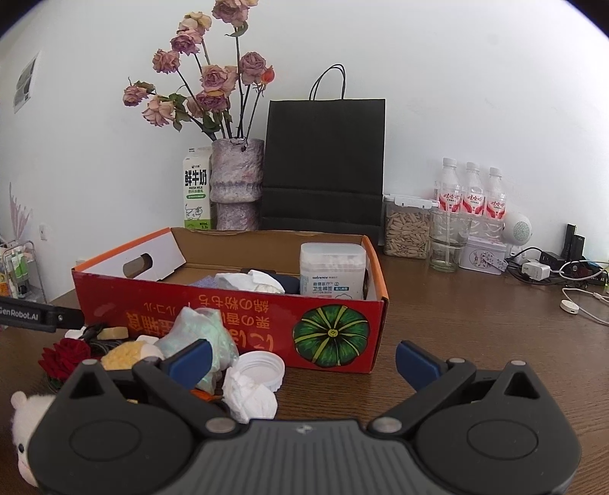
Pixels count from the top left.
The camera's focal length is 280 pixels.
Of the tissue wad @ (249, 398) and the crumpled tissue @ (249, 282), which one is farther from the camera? crumpled tissue
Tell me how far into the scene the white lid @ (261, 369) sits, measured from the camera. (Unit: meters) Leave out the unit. 0.208
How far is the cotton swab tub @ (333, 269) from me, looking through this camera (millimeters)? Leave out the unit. 272
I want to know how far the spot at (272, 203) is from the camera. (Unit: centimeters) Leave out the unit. 58.8
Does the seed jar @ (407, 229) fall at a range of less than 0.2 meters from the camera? No.
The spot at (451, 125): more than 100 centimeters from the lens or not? No.
